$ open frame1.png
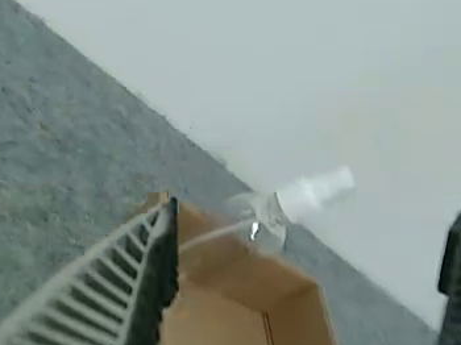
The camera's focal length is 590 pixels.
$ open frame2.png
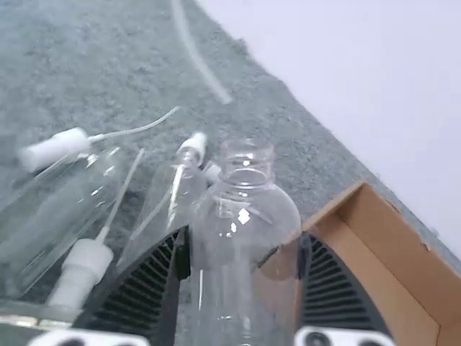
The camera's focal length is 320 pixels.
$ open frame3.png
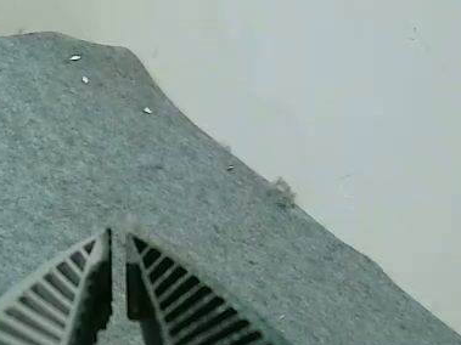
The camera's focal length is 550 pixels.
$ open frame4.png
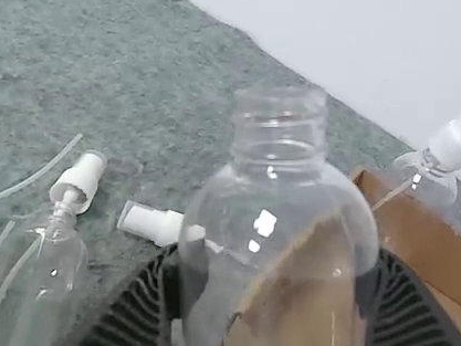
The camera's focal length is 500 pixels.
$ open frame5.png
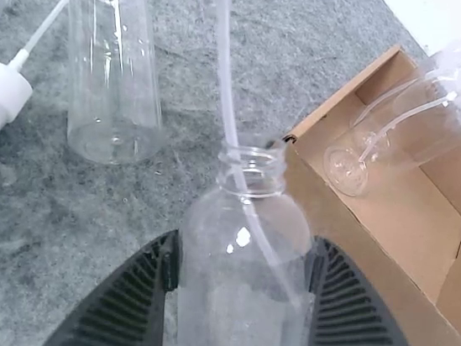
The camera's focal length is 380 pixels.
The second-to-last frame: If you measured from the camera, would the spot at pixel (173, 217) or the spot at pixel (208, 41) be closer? the spot at pixel (173, 217)
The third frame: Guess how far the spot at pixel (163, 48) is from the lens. 0.542m
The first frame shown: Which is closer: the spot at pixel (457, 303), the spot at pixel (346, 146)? the spot at pixel (457, 303)
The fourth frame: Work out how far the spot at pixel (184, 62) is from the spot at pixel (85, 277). 0.234m
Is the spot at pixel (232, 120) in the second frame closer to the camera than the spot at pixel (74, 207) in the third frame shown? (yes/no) no
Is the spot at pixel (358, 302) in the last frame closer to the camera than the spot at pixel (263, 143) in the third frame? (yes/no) yes
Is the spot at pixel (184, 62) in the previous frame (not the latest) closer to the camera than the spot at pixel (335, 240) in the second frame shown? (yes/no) no
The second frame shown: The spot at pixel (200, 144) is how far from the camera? 0.301m
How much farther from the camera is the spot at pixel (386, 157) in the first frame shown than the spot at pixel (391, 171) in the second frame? 0.112m
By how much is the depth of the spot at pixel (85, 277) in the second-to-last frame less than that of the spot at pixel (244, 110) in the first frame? 0.255m
